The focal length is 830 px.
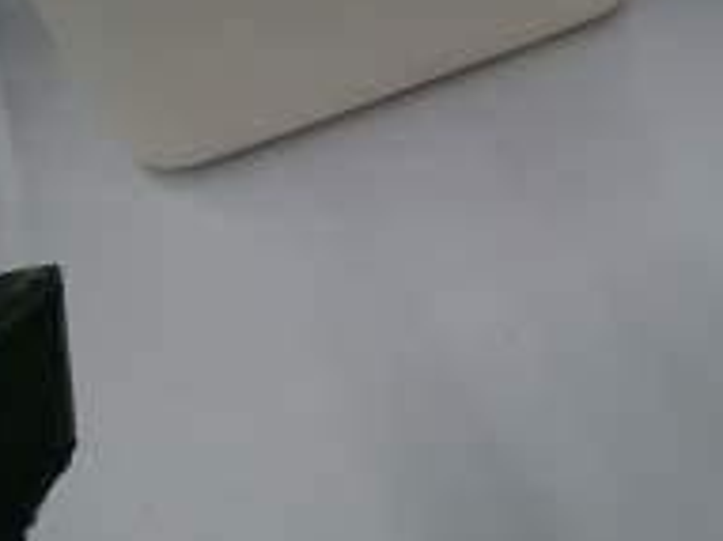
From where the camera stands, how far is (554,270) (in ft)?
0.946

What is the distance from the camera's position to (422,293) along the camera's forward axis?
0.949 feet

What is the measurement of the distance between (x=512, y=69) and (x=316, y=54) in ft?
0.313

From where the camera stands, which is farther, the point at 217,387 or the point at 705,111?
the point at 705,111

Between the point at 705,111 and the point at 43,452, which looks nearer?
the point at 43,452

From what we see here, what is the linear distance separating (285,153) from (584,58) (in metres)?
0.137

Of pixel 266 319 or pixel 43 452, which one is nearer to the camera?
pixel 43 452

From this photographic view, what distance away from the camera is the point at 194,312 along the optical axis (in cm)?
29.6

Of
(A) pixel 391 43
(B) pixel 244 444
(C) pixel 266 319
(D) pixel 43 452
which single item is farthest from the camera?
(A) pixel 391 43

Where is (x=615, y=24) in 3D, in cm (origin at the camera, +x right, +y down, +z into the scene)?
(11.5, -11.2, 36.5)

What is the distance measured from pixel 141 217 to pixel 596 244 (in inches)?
6.87

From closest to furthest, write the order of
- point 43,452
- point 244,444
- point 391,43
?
point 43,452 < point 244,444 < point 391,43

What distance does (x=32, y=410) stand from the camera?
0.260 ft

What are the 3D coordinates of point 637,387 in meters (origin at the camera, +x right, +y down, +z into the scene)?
(0.087, 0.037, 0.258)

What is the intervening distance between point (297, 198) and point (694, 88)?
0.561 ft

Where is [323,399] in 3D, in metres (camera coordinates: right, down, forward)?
(-0.012, 0.041, 0.268)

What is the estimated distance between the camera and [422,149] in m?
0.332

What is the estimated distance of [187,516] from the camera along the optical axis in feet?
0.821

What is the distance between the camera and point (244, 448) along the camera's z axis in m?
0.261

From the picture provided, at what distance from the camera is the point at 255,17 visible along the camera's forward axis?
0.285 meters

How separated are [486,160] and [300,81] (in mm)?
79

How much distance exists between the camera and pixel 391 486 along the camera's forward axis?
24.8cm

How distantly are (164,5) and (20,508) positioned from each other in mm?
223
